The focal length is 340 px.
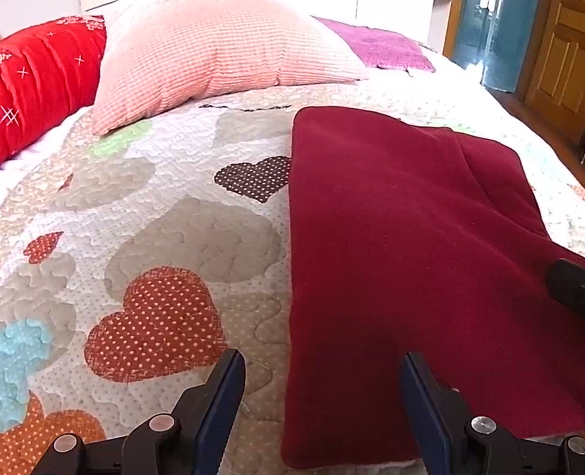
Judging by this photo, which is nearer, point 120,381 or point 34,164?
point 120,381

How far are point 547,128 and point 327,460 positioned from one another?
283.4cm

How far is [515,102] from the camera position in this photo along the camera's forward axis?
2360mm

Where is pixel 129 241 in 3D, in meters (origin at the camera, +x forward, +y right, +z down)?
(0.262, -0.135, 0.001)

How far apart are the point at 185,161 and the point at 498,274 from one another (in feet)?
1.021

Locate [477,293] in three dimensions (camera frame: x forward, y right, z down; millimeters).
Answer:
(162, 98, 28)

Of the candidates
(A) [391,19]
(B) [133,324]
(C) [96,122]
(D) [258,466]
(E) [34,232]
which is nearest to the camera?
(D) [258,466]

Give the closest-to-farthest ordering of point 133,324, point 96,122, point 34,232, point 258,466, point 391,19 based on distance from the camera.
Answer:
1. point 258,466
2. point 133,324
3. point 34,232
4. point 96,122
5. point 391,19

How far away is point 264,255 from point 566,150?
2455 millimetres

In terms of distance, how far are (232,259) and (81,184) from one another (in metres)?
0.236

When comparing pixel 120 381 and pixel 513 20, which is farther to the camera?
pixel 513 20

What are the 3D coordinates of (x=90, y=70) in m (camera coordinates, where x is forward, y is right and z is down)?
(0.517, -0.384, -0.326)

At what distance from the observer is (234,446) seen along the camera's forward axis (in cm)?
14.5

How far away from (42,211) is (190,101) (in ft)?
0.883

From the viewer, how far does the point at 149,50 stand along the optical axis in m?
0.392

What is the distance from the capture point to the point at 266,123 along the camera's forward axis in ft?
1.335

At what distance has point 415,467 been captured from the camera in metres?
0.134

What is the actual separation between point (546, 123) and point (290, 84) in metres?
2.620

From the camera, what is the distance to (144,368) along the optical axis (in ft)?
0.578

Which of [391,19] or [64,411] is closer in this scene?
[64,411]

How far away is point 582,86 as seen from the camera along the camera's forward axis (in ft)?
5.269

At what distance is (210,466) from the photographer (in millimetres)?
69

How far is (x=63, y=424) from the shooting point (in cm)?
14.6
